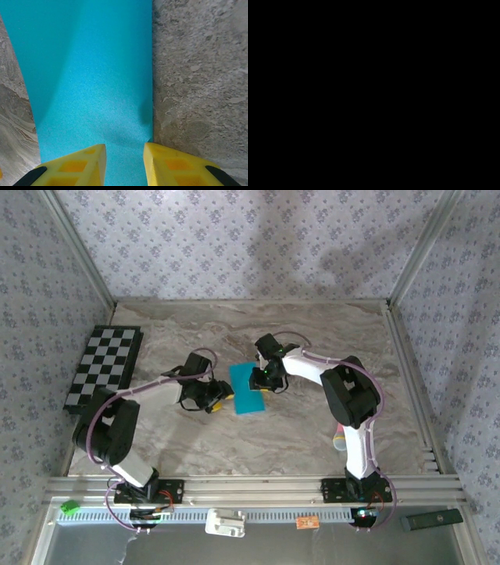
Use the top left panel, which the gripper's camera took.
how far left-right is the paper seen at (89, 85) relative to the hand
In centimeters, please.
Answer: left: 2
